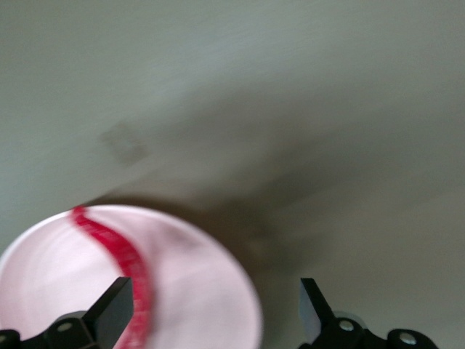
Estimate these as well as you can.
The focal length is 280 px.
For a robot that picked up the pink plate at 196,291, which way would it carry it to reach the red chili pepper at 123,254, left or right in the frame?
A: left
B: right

A

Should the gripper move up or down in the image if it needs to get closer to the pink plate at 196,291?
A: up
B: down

B

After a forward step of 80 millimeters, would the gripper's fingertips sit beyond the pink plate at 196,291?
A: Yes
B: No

A

